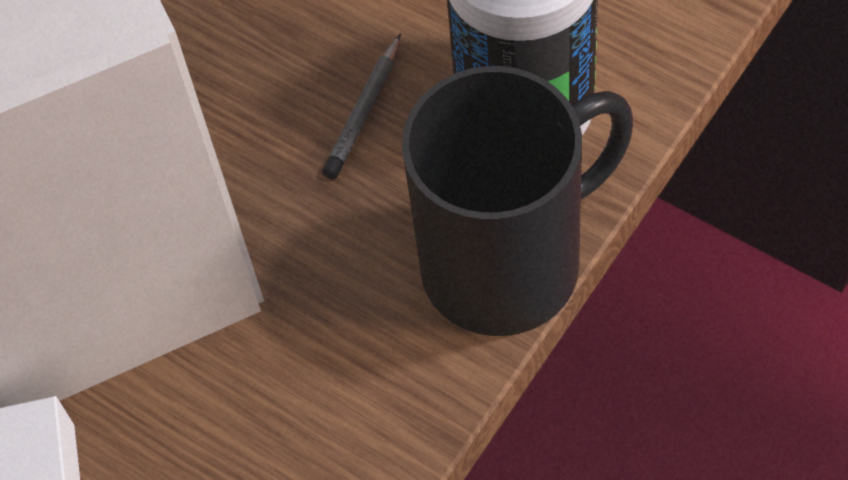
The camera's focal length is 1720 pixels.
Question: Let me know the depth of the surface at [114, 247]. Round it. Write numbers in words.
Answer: seventy-two centimetres

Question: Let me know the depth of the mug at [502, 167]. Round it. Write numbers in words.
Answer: eighty-one centimetres

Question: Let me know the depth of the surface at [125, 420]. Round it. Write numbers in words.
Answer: eighty centimetres

